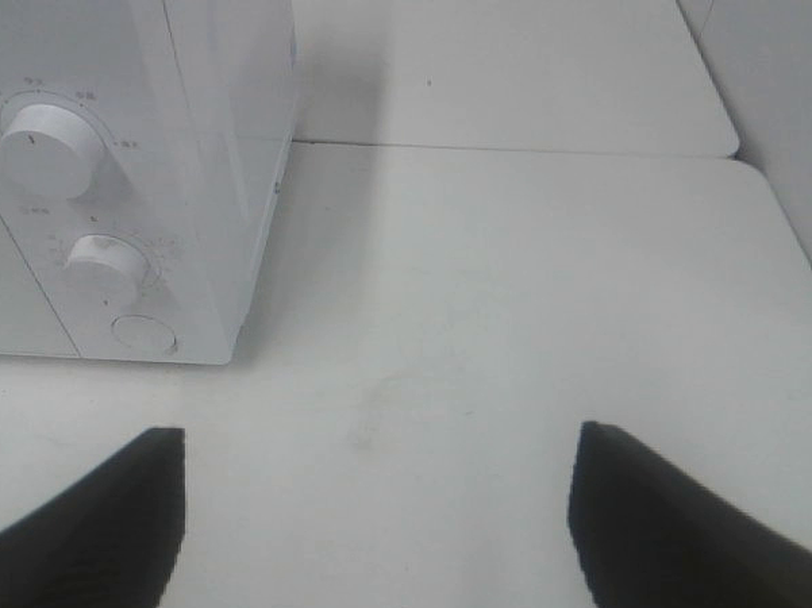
The side of the gripper that the round button seen at (x=53, y=152) is on is the left.
The TCP, moving up or down in the tool frame to center on the round button seen at (x=53, y=152), needs to go 0.030 metres up.
